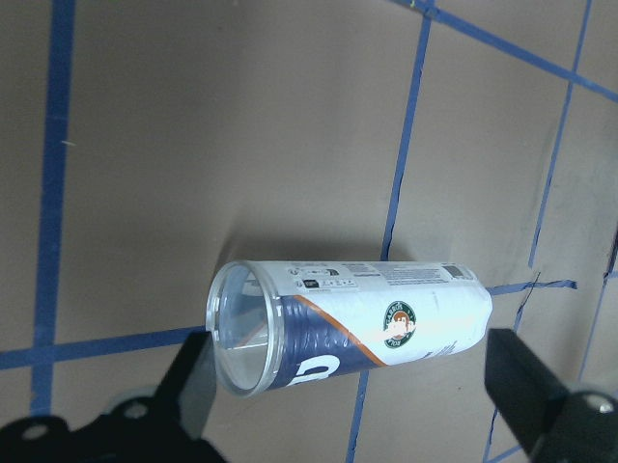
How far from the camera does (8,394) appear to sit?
0.231 metres

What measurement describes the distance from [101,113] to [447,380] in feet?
1.348

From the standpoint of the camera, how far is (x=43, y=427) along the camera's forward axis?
9.3 centimetres

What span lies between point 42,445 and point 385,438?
15.67 inches

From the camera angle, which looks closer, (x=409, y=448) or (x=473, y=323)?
(x=473, y=323)

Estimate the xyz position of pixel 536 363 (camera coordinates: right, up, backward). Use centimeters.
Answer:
(5.8, -3.5, -12.0)

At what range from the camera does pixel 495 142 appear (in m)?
0.432

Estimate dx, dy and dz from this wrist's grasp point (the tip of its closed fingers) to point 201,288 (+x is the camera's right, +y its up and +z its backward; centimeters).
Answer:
(-8.4, 0.2, -12.4)

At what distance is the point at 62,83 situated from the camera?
0.216 m

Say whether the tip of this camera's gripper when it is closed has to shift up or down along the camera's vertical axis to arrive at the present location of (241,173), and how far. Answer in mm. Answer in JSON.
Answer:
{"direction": "up", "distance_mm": 74}

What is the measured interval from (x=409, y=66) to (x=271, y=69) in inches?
4.81

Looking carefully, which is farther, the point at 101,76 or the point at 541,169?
the point at 541,169

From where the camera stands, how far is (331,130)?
31.6 centimetres

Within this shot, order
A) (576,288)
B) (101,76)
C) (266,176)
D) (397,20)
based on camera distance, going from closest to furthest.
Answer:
(101,76), (266,176), (397,20), (576,288)

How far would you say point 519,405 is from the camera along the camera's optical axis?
11.9 cm

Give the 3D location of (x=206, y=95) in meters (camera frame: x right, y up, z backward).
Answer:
(-0.063, 0.077, -0.258)

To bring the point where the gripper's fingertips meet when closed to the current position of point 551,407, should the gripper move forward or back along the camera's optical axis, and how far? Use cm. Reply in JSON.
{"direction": "back", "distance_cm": 5.3}

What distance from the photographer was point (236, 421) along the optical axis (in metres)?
0.322

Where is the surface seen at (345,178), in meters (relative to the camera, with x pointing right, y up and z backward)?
(0.021, 0.038, -0.332)

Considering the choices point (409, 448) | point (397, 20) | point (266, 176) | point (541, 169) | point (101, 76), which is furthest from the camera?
point (541, 169)

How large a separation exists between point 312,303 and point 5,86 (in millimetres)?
180

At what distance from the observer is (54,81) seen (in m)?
0.214

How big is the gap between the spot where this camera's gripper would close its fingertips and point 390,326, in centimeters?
12.8

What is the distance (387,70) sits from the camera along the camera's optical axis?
33.4 centimetres

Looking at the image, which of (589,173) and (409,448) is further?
(589,173)

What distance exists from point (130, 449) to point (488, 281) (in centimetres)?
44.9

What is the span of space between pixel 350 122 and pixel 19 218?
21.1cm
